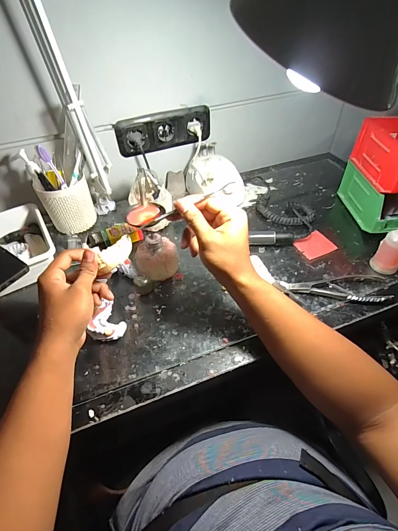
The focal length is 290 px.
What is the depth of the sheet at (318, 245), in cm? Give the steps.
Opposite edges: (293, 243), (337, 248)
True size ≈ 8.8 cm
Apparent size = √((337 - 293)² + (248 - 243)²) = 44 px
Depth = focal length × true size / apparent size = 290 × 8.8 / 44 = 58.0 cm
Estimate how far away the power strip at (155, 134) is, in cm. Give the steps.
Opposite edges: (116, 140), (210, 120)
True size ≈ 21.9 cm
Apparent size = √((210 - 116)² + (140 - 120)²) = 96 px
Depth = focal length × true size / apparent size = 290 × 21.9 / 96 = 66.2 cm
